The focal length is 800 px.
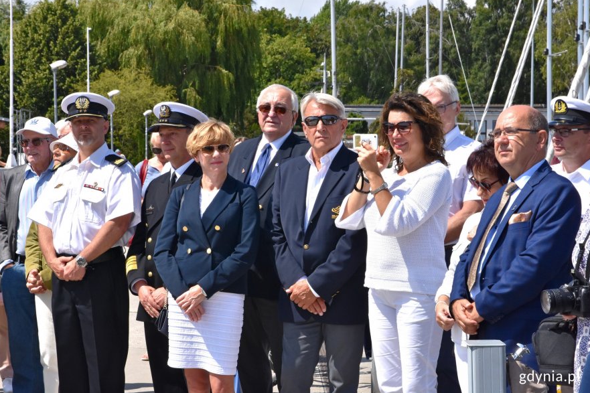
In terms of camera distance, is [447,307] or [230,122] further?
[230,122]

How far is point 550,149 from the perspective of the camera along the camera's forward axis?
8.61m

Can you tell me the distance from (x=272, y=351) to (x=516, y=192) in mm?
2279

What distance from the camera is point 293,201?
16.9 ft

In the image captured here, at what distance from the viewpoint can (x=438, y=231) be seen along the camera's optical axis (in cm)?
466

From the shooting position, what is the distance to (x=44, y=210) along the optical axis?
574cm

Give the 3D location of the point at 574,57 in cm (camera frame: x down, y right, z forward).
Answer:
(-894, 1796, 5141)

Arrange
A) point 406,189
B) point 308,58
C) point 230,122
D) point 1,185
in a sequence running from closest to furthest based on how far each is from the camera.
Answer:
point 406,189 < point 1,185 < point 230,122 < point 308,58

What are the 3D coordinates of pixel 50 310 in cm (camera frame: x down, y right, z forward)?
(83, -178, 585)

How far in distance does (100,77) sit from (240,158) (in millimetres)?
44537

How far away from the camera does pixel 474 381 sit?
116 inches

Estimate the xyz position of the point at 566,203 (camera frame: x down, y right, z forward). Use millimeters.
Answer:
(32, 1316, 3888)

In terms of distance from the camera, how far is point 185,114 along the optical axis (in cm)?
584

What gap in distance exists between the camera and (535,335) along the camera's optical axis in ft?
11.7

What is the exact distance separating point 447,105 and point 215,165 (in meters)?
1.93

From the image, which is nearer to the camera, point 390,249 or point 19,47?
point 390,249

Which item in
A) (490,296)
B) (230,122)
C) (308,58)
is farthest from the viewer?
(308,58)

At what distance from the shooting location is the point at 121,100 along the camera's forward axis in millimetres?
44181

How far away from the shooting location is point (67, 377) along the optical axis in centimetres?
561

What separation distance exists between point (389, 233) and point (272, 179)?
4.70 feet

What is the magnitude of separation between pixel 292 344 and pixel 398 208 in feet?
3.91

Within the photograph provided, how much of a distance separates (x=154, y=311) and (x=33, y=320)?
158 centimetres

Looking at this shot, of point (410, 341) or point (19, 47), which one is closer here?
point (410, 341)
